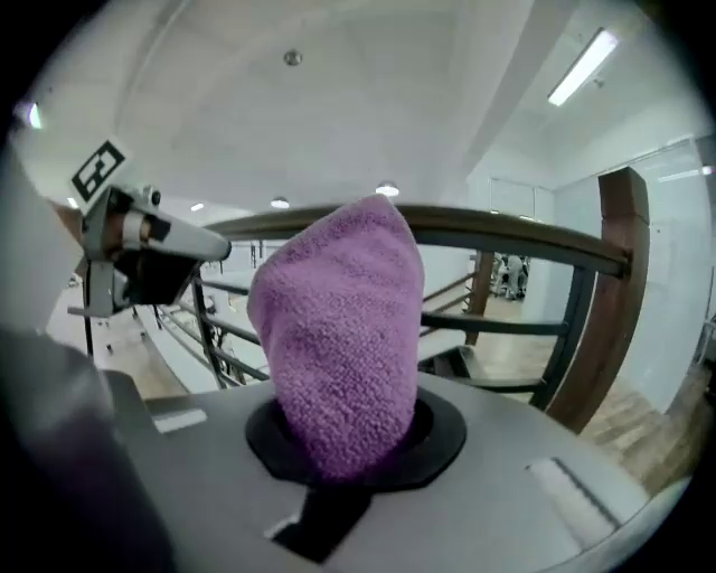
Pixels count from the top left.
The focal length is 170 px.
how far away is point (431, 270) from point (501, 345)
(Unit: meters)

roughly 1.22 meters

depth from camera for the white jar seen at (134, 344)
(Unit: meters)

I don't see any white jar in this image.

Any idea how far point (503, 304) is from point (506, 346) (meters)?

Just about 2.16 meters.

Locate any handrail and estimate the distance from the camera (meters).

(503, 229), 0.27 meters

